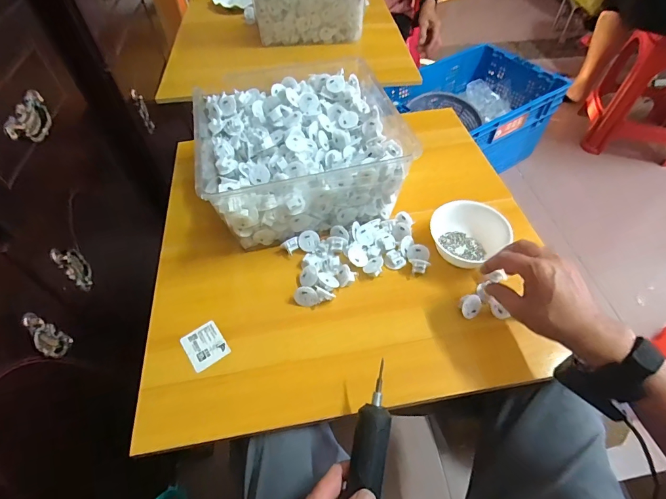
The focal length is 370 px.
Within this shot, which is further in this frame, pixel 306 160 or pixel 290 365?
pixel 306 160

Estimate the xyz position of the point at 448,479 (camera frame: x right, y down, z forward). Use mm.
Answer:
(251, 502, 815)

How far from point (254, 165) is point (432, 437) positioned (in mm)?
717

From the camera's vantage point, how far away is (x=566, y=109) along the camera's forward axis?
1.555m

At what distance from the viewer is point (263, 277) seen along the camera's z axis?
56.2 cm

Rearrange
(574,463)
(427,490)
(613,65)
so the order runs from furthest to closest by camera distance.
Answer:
(613,65)
(427,490)
(574,463)

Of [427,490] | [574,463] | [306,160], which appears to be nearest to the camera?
[574,463]

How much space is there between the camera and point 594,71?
4.740 feet

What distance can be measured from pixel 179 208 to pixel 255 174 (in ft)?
0.504

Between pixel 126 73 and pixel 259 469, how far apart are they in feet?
2.291

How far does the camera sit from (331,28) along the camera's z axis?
88.5 cm

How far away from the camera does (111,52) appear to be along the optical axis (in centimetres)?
63.2

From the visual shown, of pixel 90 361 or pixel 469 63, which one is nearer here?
pixel 90 361

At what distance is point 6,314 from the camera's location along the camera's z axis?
421 millimetres

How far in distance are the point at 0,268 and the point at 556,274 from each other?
0.613m

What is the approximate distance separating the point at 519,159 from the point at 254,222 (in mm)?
1171

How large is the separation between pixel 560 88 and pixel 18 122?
4.474ft

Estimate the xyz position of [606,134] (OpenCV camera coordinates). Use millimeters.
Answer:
(1001, -422, 1368)

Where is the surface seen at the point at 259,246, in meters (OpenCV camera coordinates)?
(-0.115, -0.005, 0.589)

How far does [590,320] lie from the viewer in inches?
14.75

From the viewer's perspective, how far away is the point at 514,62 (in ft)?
4.171

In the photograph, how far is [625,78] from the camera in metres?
1.298

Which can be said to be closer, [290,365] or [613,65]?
[290,365]
